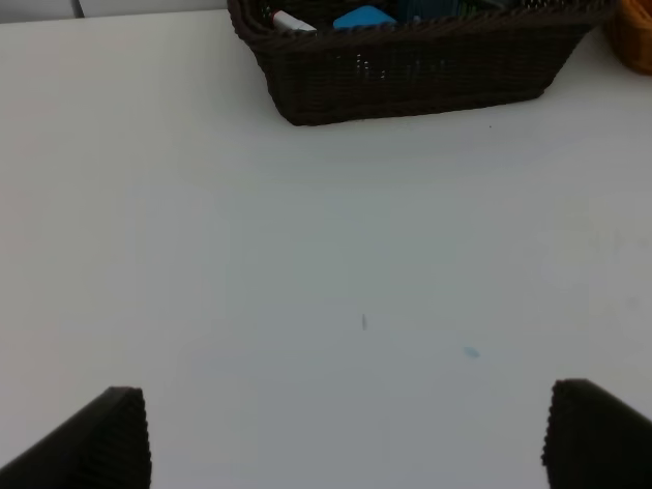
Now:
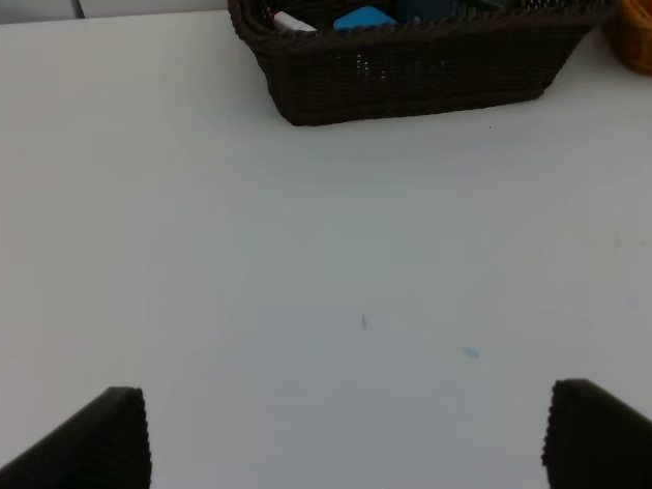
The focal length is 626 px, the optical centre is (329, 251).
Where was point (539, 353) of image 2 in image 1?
[540, 353]
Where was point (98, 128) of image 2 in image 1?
[98, 128]
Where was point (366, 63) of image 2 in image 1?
[366, 63]
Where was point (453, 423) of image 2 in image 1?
[453, 423]
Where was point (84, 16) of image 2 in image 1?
[83, 15]
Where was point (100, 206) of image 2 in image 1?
[100, 206]
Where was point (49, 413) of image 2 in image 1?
[47, 413]
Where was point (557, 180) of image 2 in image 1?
[557, 180]
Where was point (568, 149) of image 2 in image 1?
[569, 149]
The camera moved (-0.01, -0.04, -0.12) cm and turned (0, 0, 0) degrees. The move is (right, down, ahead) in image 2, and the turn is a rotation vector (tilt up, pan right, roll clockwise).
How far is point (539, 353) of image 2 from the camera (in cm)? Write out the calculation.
Match in image 1: (540, 353)
Lens distortion: small
With the camera's turn undone = (540, 353) rotated by (0, 0, 0) degrees = (540, 353)
Disparity in x = 540 - 539 = 1 px, too small to triangulate
Estimated depth ≈ 38.6 cm
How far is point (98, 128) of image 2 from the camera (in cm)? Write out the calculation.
Match in image 1: (98, 128)
Lens distortion: small
With the camera's turn undone = (98, 128) rotated by (0, 0, 0) degrees = (98, 128)
Disparity in x = 98 - 98 = 0 px, too small to triangulate
Estimated depth ≈ 50.4 cm
